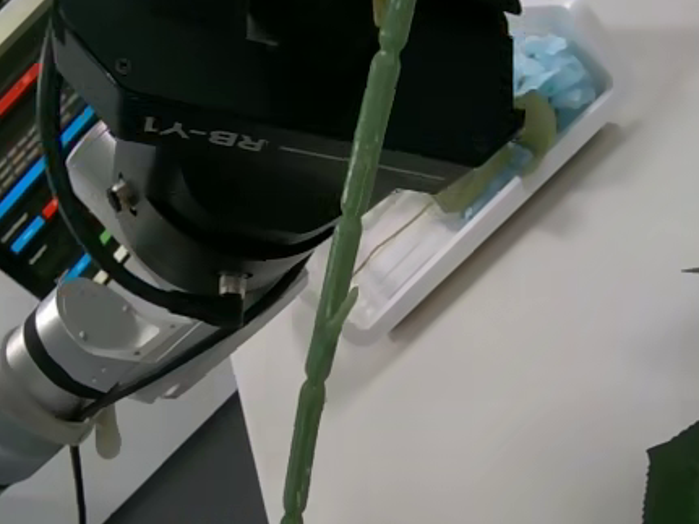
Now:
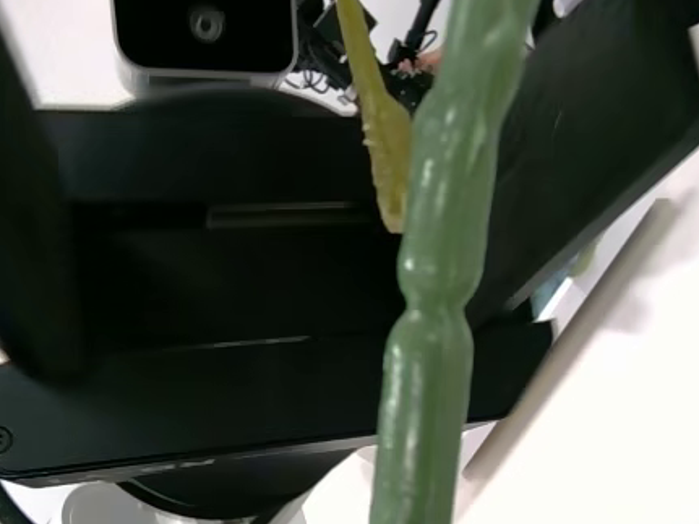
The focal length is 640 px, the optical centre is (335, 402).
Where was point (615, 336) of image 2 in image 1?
[547, 237]
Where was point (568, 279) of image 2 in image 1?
[517, 178]
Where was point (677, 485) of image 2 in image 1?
[565, 361]
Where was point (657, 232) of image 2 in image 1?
[602, 152]
